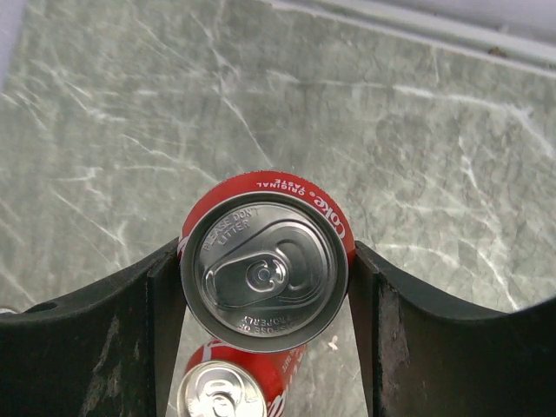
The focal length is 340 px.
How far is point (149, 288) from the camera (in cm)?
9.6
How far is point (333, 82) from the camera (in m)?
0.29
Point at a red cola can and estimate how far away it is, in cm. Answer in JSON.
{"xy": [228, 381], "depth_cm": 19.0}
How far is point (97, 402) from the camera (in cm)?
7.3
